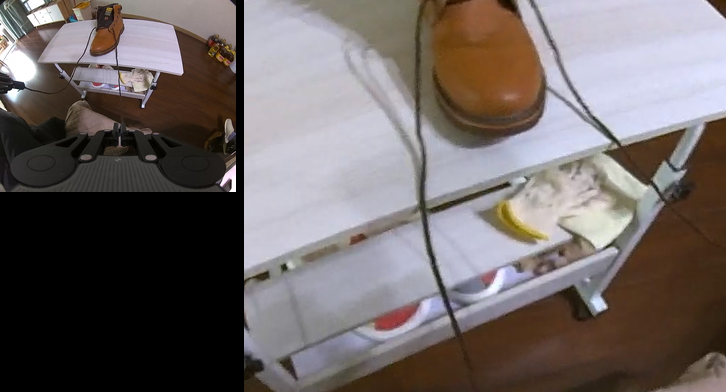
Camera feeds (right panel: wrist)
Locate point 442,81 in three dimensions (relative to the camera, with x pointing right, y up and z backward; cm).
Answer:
(-3.8, 10.0, -44.6)

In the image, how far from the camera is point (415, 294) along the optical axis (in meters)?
0.70

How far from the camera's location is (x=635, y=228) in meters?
0.79

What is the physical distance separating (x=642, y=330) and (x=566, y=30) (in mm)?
715

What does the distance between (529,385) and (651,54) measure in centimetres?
67.8

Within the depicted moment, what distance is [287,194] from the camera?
39.6 cm

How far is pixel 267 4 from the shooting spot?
54.9 centimetres

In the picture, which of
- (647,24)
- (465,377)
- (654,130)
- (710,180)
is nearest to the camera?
(654,130)

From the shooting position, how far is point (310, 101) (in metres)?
0.46

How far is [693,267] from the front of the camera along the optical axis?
3.676 ft

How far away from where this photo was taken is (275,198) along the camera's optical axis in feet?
1.29

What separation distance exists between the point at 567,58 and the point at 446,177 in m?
0.19

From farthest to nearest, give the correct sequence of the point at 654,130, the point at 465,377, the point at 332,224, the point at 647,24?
the point at 465,377, the point at 647,24, the point at 654,130, the point at 332,224

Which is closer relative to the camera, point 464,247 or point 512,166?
point 512,166

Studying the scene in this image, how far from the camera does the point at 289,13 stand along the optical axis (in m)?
0.54

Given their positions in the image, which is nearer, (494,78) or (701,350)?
(494,78)

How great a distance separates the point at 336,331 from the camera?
65.9 centimetres

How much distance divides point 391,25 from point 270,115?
0.16 meters

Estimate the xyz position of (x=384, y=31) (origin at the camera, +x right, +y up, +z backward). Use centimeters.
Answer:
(-10.7, 17.5, -52.0)

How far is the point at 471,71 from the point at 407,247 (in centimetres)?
36.4

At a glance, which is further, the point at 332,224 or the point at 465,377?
the point at 465,377

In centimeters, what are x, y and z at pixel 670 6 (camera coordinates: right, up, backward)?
(22.5, 25.0, -60.0)

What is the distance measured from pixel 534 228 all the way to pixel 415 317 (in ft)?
0.73
